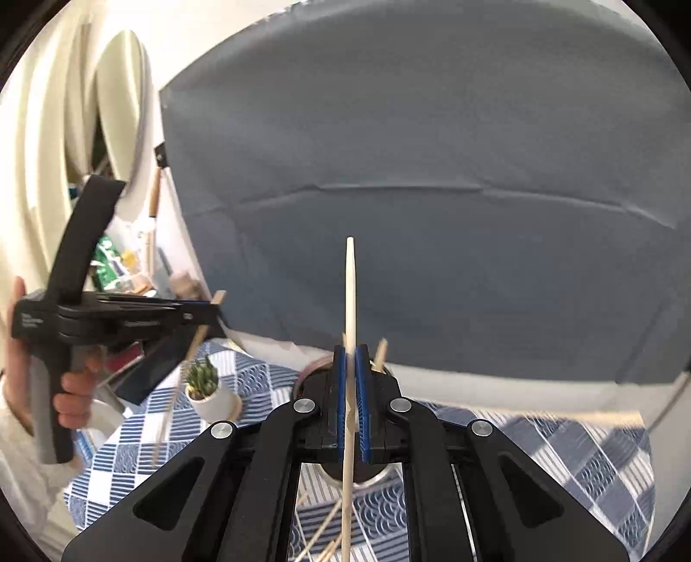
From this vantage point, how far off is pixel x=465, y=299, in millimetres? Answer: 340 millimetres
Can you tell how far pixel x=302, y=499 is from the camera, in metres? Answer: 0.271 metres
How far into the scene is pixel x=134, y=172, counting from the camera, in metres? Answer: 0.511 metres
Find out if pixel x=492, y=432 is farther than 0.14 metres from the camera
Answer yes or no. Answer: No
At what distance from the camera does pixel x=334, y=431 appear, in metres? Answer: 0.072 metres
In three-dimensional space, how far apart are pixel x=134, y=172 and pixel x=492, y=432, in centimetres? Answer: 84.9 centimetres
